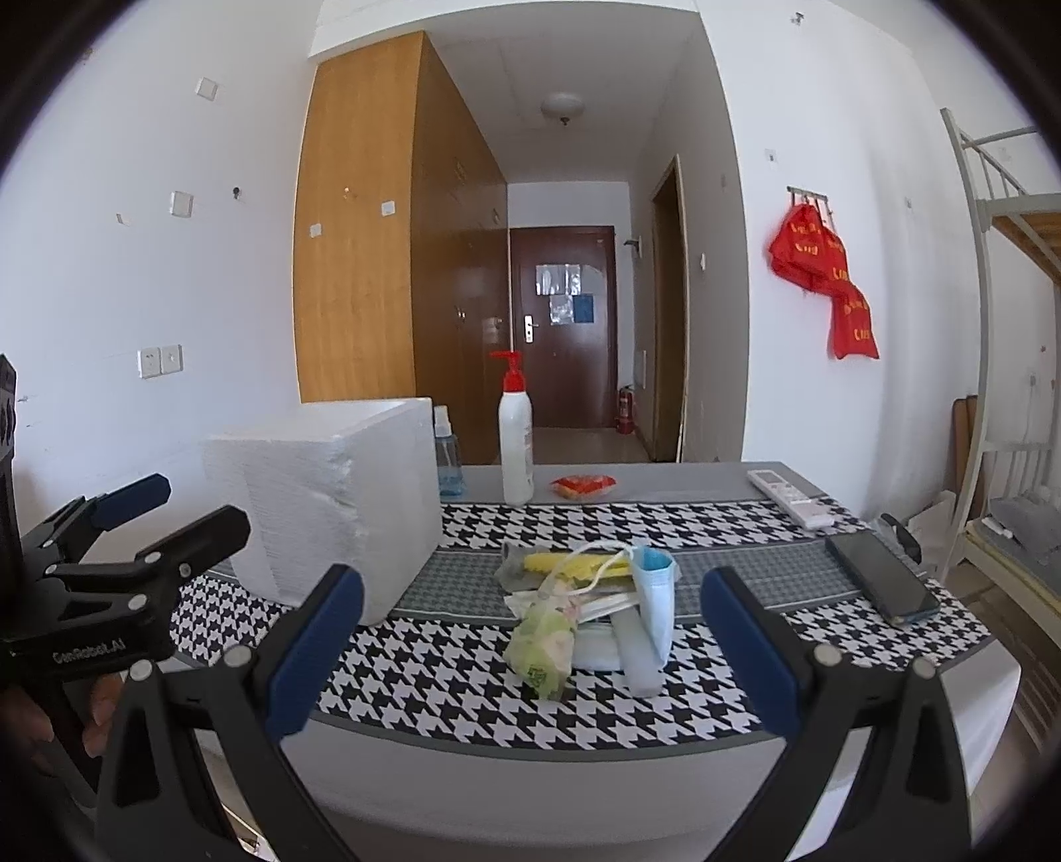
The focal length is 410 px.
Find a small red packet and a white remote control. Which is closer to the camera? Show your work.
Small red packet: at (569, 486), depth ≈ 55.2 cm
White remote control: at (808, 513), depth ≈ 41.7 cm
Comparison: 41.7 < 55.2
Answer: white remote control
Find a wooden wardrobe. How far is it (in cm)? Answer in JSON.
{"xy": [403, 193], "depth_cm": 133.3}
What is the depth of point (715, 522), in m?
0.46
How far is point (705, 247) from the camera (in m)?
1.61
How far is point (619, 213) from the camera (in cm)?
347.1
